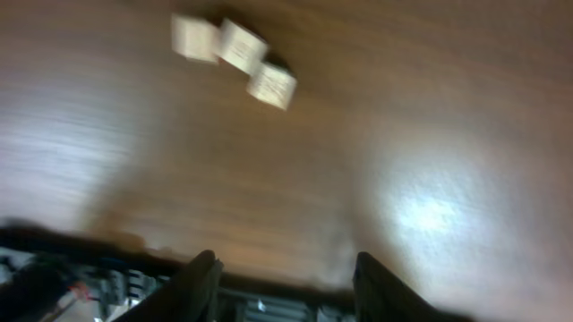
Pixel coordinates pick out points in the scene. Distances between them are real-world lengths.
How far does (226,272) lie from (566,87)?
434mm

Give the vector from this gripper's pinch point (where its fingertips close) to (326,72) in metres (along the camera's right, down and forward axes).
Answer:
(0.042, -0.120, 0.190)

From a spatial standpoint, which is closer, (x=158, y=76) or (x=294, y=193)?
(x=158, y=76)

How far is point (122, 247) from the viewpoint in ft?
1.31

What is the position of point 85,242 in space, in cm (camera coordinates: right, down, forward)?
(-27.8, 11.6, 40.3)

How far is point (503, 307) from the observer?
38.7cm

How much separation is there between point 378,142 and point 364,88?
0.196 feet

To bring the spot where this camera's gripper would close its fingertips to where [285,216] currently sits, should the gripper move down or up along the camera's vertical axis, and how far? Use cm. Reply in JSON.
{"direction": "down", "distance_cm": 3.4}

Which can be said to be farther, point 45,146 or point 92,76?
point 45,146

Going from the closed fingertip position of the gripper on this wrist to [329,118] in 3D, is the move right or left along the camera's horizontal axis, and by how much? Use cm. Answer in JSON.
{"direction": "right", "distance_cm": 4.8}

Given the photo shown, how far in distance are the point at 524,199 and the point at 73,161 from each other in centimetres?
52.6

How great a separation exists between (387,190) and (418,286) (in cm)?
15.8

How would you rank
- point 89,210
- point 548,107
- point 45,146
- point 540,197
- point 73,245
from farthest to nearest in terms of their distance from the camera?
1. point 73,245
2. point 89,210
3. point 45,146
4. point 540,197
5. point 548,107

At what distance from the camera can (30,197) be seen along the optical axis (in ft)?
1.24

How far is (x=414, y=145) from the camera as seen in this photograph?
306 mm

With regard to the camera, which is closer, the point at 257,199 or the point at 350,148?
the point at 350,148

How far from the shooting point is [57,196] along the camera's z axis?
1.225 ft

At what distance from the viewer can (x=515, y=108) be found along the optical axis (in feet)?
0.93

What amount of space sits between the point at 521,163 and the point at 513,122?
4.9 cm

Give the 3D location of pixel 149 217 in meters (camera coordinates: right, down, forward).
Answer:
(-0.174, 0.075, 0.375)

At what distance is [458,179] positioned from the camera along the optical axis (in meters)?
0.32

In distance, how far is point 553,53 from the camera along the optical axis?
10.27 inches

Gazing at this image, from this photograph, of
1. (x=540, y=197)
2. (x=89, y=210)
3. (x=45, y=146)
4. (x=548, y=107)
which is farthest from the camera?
(x=89, y=210)

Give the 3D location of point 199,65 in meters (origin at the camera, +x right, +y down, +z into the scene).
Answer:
(-0.085, -0.095, 0.291)

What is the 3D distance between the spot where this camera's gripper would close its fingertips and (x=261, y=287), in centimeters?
34.8

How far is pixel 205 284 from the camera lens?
8.2cm

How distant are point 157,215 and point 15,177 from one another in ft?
0.61
